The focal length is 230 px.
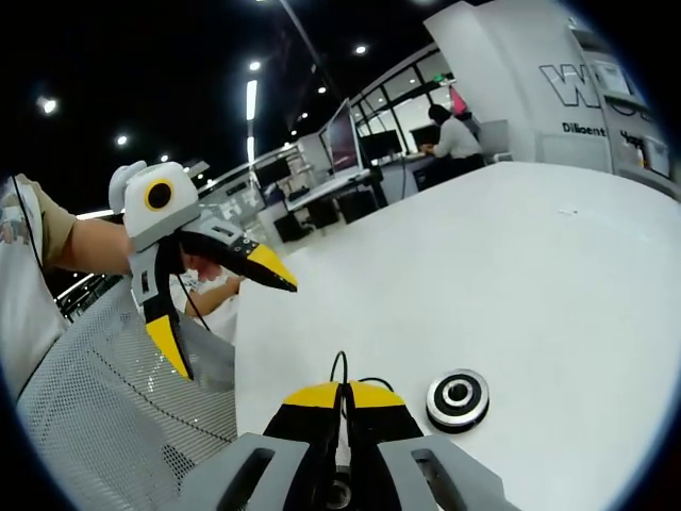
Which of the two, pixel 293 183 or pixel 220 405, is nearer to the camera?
pixel 220 405

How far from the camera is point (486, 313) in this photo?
0.179 meters

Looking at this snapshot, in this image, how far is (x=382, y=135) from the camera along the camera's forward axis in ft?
7.291

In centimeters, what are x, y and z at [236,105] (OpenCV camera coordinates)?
(-159.2, -244.4, 242.4)

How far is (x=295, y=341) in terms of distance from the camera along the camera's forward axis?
252 mm

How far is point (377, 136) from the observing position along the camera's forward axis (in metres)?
2.204

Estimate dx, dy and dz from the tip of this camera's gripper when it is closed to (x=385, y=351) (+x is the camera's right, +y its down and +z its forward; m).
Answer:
(0.034, 0.013, 0.068)

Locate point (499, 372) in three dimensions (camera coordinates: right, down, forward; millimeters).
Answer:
(116, 76, 126)

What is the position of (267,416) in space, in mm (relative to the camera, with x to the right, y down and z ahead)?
(-69, 133, 164)

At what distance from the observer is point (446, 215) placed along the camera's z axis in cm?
42.3

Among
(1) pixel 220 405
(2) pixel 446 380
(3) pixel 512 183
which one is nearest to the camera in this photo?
(2) pixel 446 380

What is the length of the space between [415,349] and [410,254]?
0.598 feet

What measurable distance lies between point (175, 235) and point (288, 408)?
0.638 ft

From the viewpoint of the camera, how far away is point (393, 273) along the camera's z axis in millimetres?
308

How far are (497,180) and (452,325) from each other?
1.969 ft

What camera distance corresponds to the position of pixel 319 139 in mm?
4556

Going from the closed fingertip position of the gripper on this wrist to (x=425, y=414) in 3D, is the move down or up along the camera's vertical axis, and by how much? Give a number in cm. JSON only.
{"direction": "down", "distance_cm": 3.9}

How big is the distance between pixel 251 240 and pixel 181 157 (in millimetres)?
4404

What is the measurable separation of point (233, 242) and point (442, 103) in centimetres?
359.8

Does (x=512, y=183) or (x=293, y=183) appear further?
(x=293, y=183)

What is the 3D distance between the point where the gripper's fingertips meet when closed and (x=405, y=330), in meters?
0.099

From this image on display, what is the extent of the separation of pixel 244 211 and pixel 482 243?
4.768 m

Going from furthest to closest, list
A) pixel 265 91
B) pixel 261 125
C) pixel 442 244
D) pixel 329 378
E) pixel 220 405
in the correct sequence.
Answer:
pixel 261 125 → pixel 265 91 → pixel 442 244 → pixel 220 405 → pixel 329 378

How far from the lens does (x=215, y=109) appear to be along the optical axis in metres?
2.202

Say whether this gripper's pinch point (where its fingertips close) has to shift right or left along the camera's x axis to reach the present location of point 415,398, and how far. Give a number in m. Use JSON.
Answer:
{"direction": "right", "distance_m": 0.049}

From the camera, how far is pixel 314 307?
304 mm
